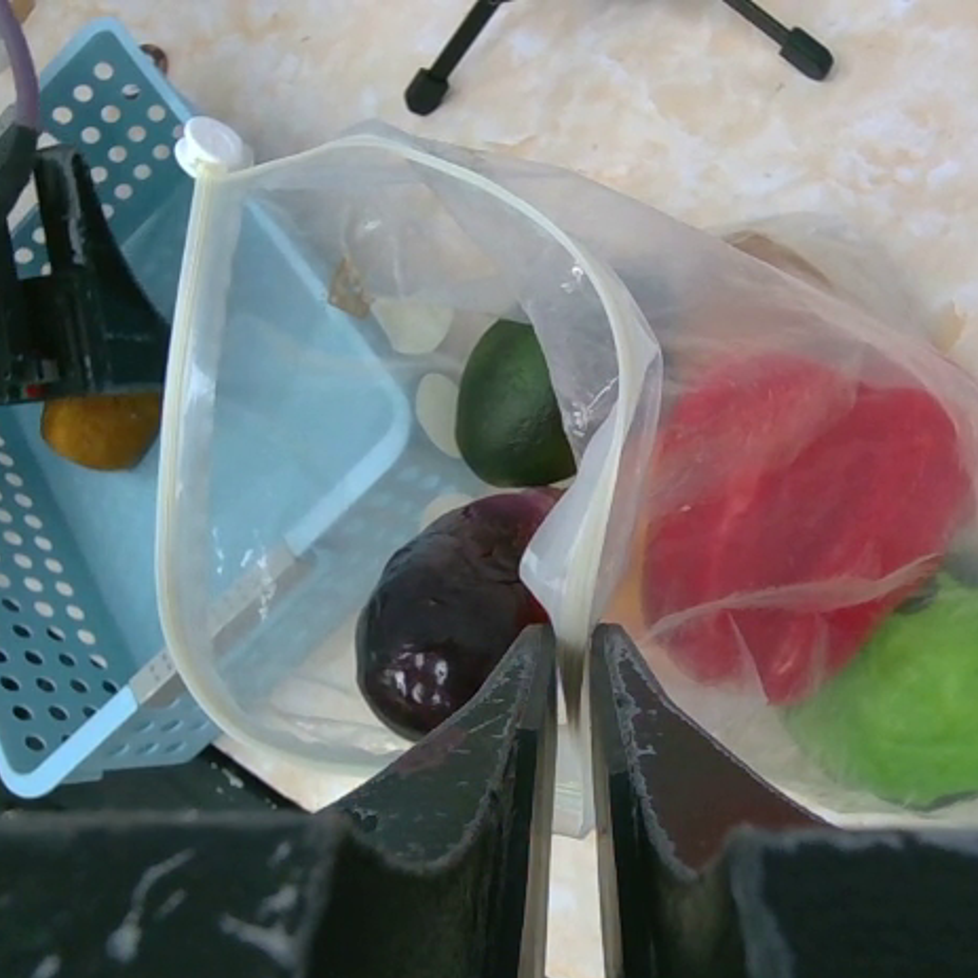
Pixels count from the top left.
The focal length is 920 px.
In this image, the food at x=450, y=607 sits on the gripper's left.
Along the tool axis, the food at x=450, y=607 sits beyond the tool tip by 0.023m.
